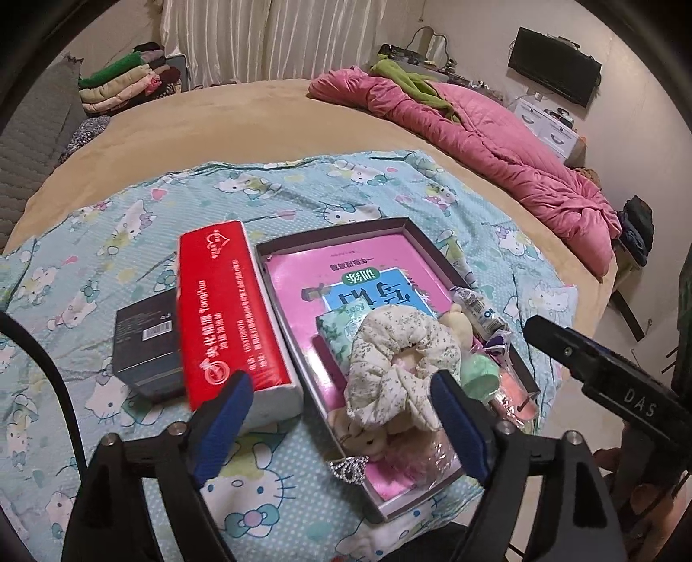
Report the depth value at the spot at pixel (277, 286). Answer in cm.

28.9

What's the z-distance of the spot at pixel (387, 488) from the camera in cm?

18.4

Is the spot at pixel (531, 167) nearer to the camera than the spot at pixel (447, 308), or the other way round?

spot at pixel (447, 308)

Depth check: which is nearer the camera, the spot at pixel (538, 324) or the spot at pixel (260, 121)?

spot at pixel (538, 324)

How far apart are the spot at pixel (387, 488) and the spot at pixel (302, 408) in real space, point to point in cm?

10.3

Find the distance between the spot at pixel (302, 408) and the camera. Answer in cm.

21.2

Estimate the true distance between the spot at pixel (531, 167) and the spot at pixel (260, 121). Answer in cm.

83.4

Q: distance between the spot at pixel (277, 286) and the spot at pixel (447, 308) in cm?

21.0

